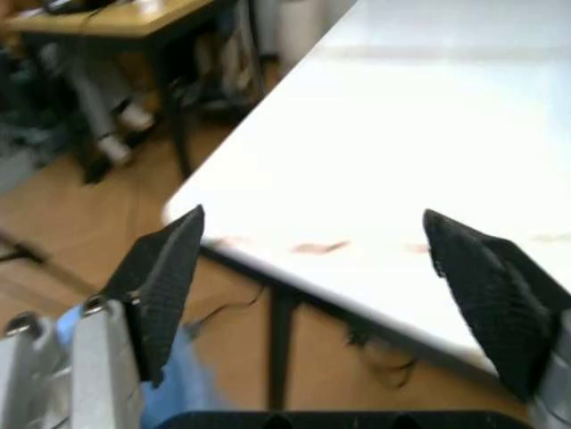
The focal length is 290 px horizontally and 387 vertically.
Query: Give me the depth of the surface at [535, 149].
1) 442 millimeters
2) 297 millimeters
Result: 2) 297 millimeters
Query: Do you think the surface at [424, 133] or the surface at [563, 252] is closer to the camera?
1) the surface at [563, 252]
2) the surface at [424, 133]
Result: 1) the surface at [563, 252]
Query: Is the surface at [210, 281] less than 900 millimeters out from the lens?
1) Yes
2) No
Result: 2) No
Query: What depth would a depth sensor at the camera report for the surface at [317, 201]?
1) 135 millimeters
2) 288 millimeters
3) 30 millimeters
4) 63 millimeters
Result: 2) 288 millimeters
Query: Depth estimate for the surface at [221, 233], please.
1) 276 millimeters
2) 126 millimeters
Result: 1) 276 millimeters
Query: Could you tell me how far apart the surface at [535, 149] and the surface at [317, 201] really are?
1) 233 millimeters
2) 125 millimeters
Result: 1) 233 millimeters
